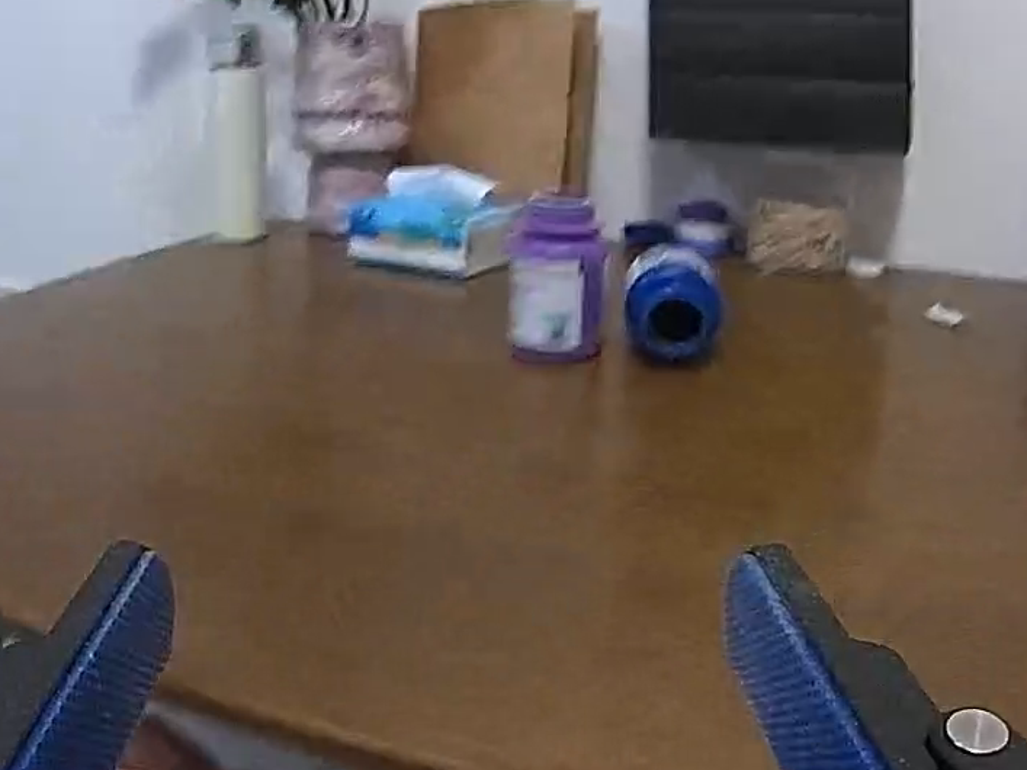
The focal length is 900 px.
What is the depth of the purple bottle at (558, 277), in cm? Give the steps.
Physical size ≈ 6.0 cm
Endpoints: (509, 277), (605, 277)
Size in pixels = 605 - 509 = 96 px
Depth = focal length × physical size / size in pixels = 900 × 6.0 / 96 = 56.2 cm
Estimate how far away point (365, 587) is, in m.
0.313
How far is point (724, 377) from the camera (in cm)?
53.2
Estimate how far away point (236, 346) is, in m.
0.595
